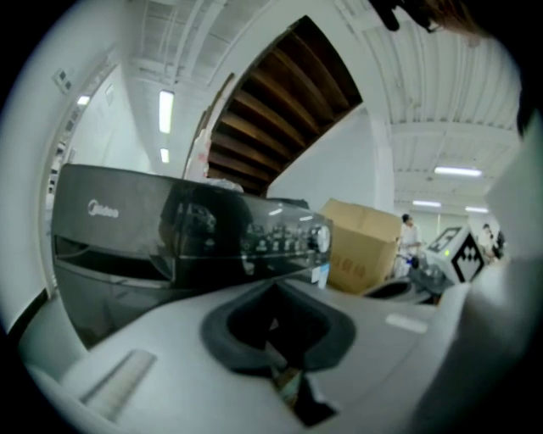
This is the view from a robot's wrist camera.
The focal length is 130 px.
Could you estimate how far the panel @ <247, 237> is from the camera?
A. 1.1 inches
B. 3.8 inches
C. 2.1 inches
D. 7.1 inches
D

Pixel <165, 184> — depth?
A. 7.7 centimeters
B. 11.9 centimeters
B

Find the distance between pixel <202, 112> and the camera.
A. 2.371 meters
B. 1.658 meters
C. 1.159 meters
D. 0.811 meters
B

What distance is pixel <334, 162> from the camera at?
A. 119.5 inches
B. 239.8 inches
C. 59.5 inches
C

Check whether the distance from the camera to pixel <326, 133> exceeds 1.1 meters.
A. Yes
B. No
A

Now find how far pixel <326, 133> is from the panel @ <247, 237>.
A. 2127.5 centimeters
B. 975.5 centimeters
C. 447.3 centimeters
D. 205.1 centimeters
D

